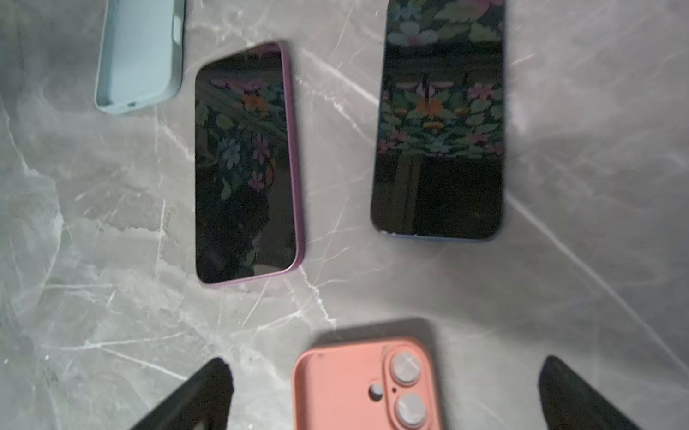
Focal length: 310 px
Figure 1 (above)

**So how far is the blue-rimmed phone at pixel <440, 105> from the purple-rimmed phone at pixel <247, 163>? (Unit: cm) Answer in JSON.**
{"estimate_cm": 12.6}

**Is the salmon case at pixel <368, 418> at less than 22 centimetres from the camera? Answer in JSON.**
{"estimate": true}

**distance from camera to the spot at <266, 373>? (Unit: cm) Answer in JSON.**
{"estimate_cm": 18.7}

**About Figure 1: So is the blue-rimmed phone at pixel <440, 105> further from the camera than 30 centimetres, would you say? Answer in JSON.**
{"estimate": false}

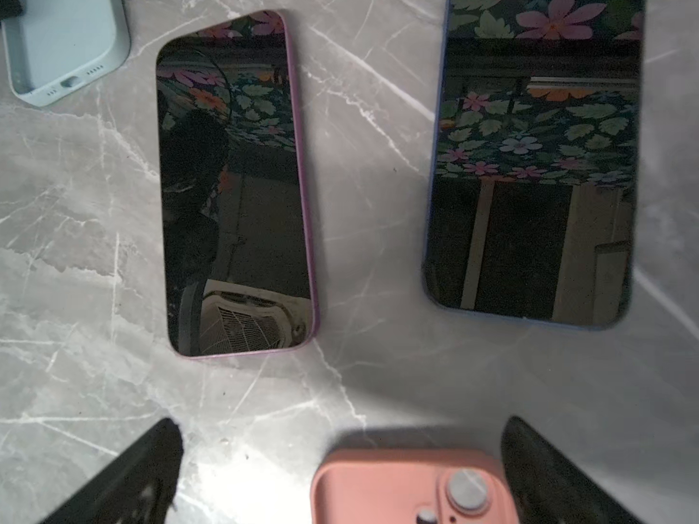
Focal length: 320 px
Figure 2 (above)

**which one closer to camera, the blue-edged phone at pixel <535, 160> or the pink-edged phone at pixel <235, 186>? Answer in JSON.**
{"estimate": "blue-edged phone"}

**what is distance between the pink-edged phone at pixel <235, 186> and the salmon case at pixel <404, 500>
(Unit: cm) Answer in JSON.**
{"estimate_cm": 14.0}

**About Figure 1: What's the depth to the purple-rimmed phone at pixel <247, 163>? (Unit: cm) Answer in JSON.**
{"estimate_cm": 20.8}

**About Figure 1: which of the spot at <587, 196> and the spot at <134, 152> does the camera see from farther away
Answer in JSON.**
{"estimate": "spot at <134, 152>"}

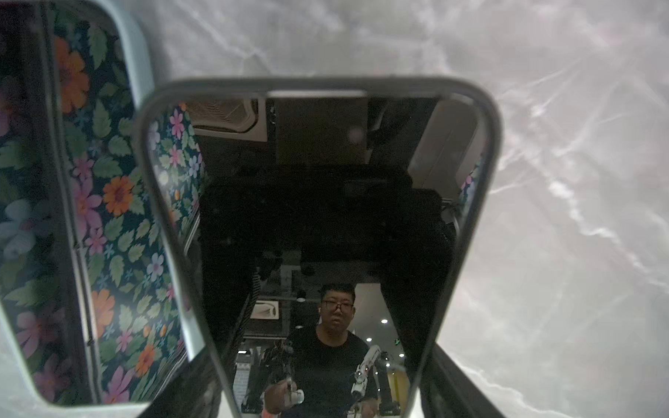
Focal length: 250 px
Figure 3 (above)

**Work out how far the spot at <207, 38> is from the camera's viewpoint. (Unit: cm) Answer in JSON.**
{"estimate_cm": 8.4}

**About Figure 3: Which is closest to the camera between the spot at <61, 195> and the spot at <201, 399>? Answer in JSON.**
{"estimate": "spot at <201, 399>"}

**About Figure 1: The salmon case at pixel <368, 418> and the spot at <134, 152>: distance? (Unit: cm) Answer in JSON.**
{"estimate_cm": 24.1}

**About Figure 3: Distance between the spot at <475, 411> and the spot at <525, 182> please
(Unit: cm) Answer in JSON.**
{"estimate_cm": 8.9}

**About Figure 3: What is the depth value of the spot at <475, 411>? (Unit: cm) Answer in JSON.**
{"estimate_cm": 6.1}

